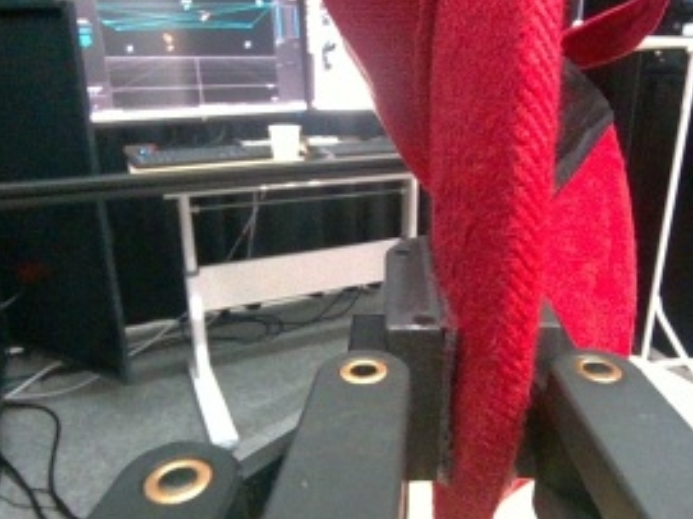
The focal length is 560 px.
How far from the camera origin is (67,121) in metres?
1.398

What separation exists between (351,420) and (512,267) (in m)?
0.029

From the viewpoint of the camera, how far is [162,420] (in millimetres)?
1642

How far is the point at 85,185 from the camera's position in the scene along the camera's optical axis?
38.60 inches

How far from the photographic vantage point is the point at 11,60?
144.6 centimetres

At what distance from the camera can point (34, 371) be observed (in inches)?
73.81

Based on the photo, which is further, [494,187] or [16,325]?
[16,325]

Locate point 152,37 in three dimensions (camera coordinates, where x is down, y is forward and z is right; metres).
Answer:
(-0.555, 1.426, -0.480)

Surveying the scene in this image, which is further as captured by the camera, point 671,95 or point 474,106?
point 671,95

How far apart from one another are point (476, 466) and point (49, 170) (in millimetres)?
1634

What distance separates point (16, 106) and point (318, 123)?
78.6 centimetres

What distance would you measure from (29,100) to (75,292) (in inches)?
20.13

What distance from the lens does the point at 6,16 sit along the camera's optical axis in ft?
4.616

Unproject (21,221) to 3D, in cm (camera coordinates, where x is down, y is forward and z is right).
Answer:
(-10.7, 162.5, -90.3)

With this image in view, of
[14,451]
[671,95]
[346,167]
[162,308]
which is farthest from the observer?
[162,308]

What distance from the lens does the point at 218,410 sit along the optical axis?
5.296 feet

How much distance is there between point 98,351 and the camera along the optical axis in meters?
1.625

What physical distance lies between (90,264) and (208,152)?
0.441 meters

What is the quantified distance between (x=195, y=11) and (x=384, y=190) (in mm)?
939

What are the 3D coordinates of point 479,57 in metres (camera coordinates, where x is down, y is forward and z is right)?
(-0.027, 0.073, 0.018)

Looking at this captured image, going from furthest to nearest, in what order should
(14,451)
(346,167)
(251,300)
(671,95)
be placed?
(251,300), (14,451), (671,95), (346,167)

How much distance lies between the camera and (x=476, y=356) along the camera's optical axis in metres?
0.080

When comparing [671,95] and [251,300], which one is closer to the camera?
[671,95]
